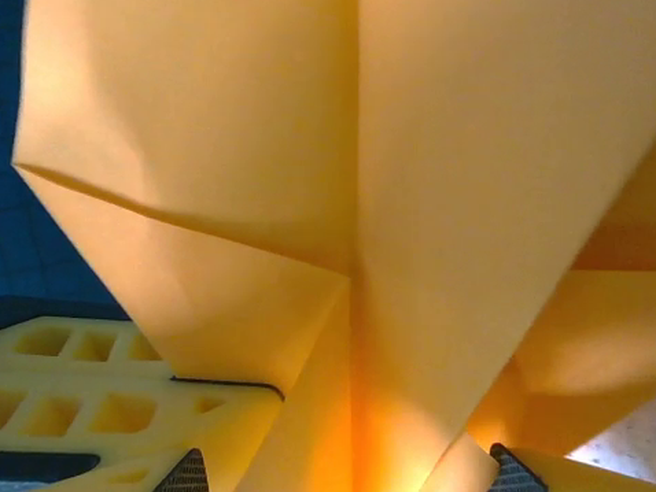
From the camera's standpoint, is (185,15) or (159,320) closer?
(185,15)

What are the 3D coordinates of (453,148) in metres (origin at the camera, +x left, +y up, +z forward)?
(-0.017, 0.013, 0.071)

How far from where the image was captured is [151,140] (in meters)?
0.084

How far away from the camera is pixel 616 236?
0.078 meters

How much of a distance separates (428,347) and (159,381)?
55 millimetres

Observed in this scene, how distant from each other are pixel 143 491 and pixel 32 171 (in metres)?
0.055

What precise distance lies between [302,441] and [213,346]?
25mm

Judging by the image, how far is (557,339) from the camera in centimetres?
8.6

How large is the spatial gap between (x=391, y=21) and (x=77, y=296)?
0.643 metres

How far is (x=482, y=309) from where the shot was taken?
7.4cm

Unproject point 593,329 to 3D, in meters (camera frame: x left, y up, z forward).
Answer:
(-0.042, -0.013, 0.082)

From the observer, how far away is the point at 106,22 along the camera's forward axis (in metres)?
0.079

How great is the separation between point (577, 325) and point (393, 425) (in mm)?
34

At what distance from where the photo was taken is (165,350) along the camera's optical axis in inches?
4.13

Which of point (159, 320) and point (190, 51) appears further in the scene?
point (159, 320)

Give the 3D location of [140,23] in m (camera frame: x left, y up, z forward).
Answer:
(0.027, 0.032, 0.079)

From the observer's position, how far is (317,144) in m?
0.084

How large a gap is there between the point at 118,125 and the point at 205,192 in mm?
16

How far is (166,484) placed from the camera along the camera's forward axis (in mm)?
75

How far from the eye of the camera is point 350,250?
9.0cm
